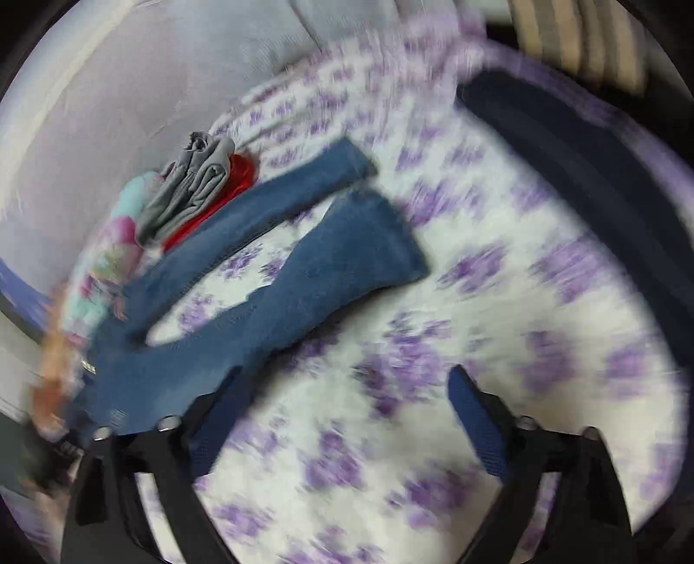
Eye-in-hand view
Q1. Can you measure the bed at (520, 303) to the spot at pixel (253, 496) in inches? Digits only.
A1. 9.8

Q2. Estimate depth: the bed at (520, 303). Give it in inches. Digits only.
A2. 6.4

Q3. I need to know which is nearer the camera, the spot at pixel (253, 496) or the spot at pixel (405, 136).
A3. spot at pixel (253, 496)

Q4. how far apart the spot at pixel (465, 468) and the spot at pixel (322, 406)
Give it in inches. Digits only.
A4. 4.2

